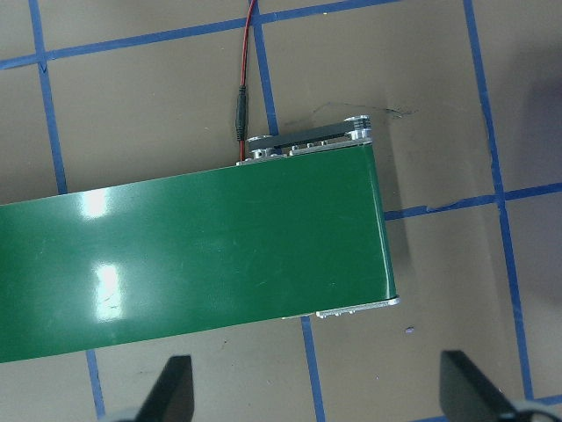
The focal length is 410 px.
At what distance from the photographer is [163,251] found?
0.388 metres

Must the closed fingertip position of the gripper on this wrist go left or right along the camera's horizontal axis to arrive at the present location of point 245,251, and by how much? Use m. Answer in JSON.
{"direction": "left", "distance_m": 0.050}

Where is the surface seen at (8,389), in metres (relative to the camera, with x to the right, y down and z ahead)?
(-0.314, 0.204, 0.454)

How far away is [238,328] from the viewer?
18.01 inches

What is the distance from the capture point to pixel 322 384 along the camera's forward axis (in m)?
0.460

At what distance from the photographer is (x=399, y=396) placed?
46.2 cm

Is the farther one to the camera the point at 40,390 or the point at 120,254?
the point at 40,390

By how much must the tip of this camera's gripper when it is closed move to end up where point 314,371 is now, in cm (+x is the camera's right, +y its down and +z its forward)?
(2.1, 12.5, 30.0)

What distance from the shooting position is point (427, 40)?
0.455 meters

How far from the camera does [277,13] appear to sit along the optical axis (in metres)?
0.452

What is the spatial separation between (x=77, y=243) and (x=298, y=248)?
211 mm

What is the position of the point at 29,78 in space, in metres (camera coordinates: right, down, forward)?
(-0.286, -0.144, 0.449)

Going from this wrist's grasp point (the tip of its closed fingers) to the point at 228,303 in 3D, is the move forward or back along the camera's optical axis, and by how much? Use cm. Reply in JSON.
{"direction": "forward", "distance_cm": 22.7}

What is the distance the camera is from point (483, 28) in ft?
1.494

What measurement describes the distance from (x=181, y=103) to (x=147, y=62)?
0.058 meters

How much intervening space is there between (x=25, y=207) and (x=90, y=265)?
8.3 centimetres

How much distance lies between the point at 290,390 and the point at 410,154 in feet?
0.984

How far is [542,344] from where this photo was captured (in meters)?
0.463

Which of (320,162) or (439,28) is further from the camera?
(439,28)

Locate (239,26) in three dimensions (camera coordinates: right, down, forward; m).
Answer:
(-0.052, -0.202, 0.452)

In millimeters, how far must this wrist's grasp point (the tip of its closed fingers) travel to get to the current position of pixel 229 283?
237

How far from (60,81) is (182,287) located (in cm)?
27.2

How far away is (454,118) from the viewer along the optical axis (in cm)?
45.7

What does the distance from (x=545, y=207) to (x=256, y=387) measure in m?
0.387
